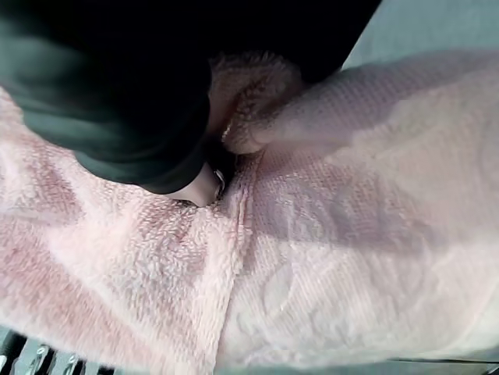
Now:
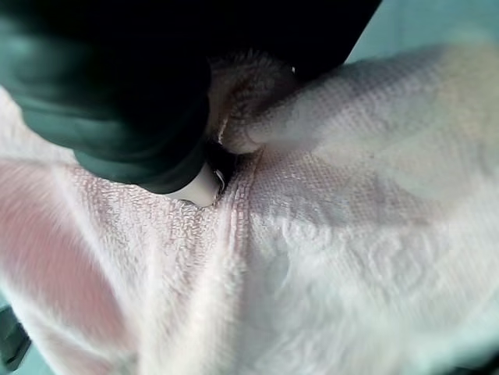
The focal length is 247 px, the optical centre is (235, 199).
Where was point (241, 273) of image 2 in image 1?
[215, 361]
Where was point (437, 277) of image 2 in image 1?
moved
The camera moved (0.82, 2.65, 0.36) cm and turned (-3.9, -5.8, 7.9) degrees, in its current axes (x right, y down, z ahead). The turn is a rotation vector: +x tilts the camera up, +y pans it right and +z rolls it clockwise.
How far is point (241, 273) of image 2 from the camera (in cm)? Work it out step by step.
In image 1: (215, 361)
Lens distortion: small
Without the rotation = (215, 361) rotated by (3.9, 5.8, -7.9) degrees = (261, 338)
Parallax in y = 338 - 273 = 65 px
Pixels from centre = 338 - 199 = 139 px
Depth = (focal length × move down - pixels from centre × move ahead) / parallax = (247 × 2.65 - 139 × 0.36) / 65 = (654.55 - 50.04) / 65 = 604.51 / 65 = 9.3 cm
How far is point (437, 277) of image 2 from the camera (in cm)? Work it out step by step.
In image 1: it moved, so can't triangulate
Depth ≈ 9.3 cm
